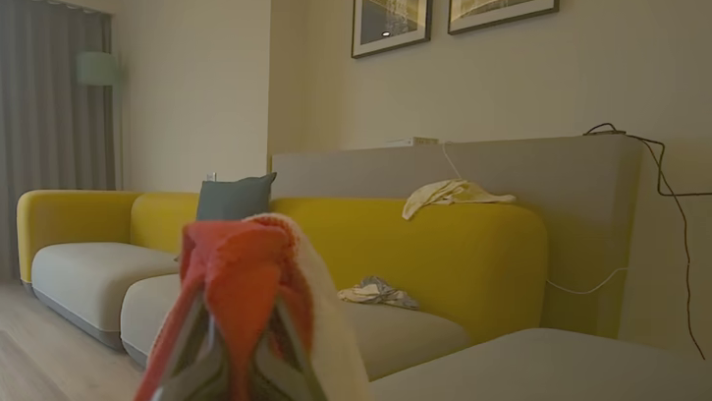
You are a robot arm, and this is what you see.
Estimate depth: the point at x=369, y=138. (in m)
2.34
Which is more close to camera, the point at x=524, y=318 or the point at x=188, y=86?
point at x=524, y=318
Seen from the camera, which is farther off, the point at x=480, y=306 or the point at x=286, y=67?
point at x=286, y=67
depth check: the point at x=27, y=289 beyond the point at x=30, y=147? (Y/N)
N
